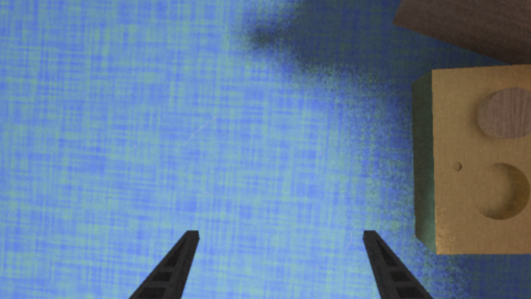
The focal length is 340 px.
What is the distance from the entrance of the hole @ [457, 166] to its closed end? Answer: 4 millimeters
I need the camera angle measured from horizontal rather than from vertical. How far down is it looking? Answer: 82°
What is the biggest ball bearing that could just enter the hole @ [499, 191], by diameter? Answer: 43 millimeters
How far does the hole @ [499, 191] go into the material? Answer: 15 millimeters
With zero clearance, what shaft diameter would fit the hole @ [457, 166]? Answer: 7 millimeters
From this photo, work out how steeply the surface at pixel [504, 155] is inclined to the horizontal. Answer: 0°
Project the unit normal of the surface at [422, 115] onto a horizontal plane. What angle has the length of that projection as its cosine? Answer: 0°
